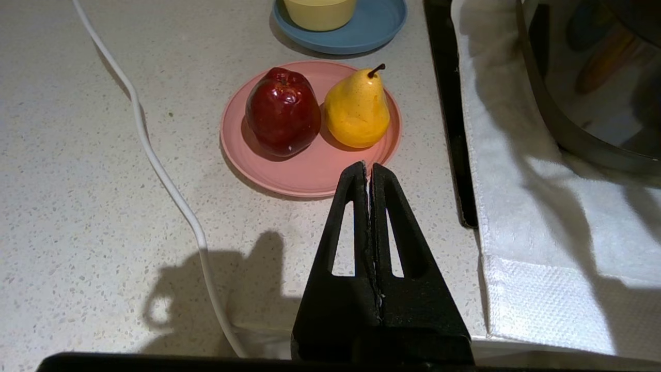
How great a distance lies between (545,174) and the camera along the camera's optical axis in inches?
14.03

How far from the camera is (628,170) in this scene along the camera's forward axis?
340mm

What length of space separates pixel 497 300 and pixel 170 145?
0.374 meters

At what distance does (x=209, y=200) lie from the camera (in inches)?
13.65

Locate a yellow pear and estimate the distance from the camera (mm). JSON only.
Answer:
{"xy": [357, 108], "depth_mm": 331}

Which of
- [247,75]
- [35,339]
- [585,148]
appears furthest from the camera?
[247,75]

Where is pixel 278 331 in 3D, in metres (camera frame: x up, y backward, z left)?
(-0.120, -0.284, 0.046)

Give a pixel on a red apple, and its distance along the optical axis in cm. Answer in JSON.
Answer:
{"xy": [282, 110], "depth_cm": 31.4}

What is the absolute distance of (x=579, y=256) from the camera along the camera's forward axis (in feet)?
1.039

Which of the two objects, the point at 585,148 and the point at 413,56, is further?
the point at 413,56

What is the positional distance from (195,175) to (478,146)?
1.030 feet

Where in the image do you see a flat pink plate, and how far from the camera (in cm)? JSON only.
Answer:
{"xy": [310, 170], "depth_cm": 36.2}

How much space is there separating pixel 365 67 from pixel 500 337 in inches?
13.77

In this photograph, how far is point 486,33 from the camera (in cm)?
46.8

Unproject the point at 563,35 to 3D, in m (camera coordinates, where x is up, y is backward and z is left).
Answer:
(0.147, -0.314, -0.219)

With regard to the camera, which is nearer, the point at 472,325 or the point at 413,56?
the point at 472,325

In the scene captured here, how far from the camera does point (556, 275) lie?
1.018ft

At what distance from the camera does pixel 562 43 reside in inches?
12.58

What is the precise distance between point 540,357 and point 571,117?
0.229m

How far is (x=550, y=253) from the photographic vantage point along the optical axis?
31.9 cm
